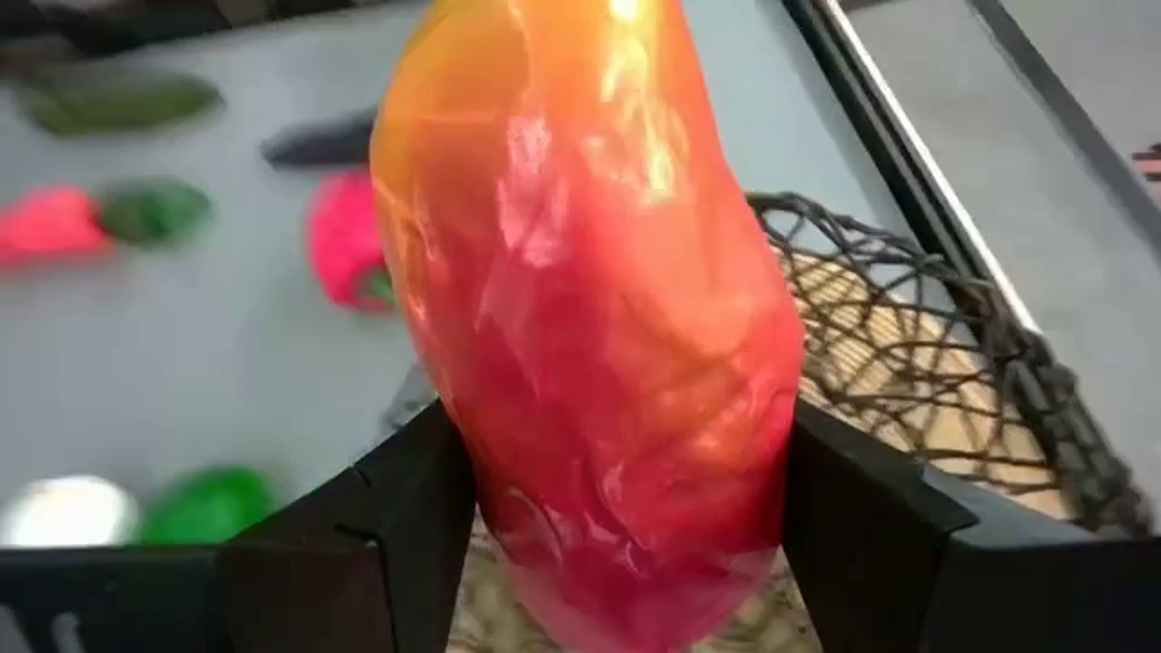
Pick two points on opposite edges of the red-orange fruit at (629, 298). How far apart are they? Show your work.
Real size ~ 5.1 cm
Endpoints: (430, 375), (768, 246)
Apparent size = sqrt((768 - 430)**2 + (375 - 246)**2) = 362 px
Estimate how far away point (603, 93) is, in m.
0.071
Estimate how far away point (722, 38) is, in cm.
44.0
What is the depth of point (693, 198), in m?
0.076
